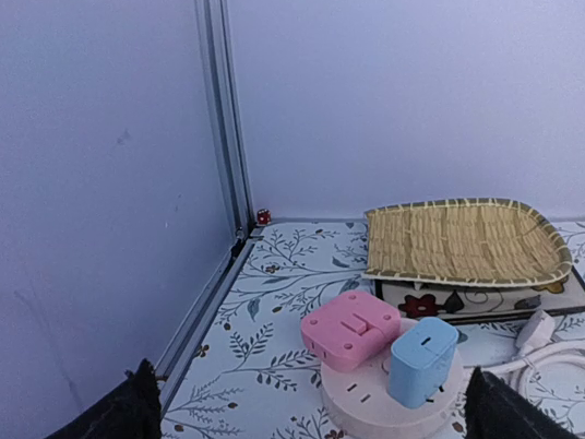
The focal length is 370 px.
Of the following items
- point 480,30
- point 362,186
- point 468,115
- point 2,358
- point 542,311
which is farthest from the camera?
point 362,186

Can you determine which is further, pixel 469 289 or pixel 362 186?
pixel 362 186

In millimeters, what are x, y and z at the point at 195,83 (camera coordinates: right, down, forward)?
(-119, -164, 421)

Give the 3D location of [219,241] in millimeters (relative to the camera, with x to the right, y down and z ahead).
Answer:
(-100, 31, 508)

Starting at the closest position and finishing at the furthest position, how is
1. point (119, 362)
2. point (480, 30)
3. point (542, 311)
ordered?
point (542, 311) < point (119, 362) < point (480, 30)

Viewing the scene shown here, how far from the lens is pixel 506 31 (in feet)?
1.18

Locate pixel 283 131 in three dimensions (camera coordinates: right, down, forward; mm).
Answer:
(-13, -118, 489)

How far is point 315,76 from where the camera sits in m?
0.44

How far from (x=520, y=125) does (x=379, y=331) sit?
347 mm

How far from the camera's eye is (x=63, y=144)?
237mm

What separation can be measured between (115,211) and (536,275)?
1.262ft

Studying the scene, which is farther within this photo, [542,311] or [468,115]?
[468,115]

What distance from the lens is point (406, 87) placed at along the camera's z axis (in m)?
0.42

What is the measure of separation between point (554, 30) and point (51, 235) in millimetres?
565

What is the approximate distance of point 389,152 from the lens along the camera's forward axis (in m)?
0.47

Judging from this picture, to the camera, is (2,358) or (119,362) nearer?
(2,358)

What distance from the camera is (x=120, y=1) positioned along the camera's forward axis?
0.27 meters

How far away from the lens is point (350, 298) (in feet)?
0.95

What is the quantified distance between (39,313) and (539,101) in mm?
566

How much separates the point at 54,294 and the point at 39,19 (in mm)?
195

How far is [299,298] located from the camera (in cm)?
36.1

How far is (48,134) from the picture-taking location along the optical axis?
22.0cm

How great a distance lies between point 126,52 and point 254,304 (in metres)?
0.27
